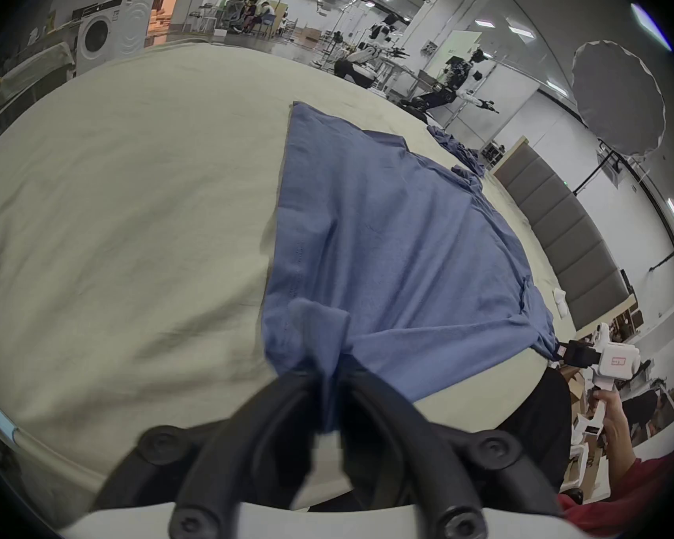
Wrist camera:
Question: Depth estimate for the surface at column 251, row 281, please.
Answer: Maybe 13.4 cm.

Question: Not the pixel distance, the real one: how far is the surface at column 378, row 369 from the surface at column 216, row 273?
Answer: Somewhere around 12.0 cm.

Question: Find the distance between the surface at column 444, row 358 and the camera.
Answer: Around 16.2 cm.

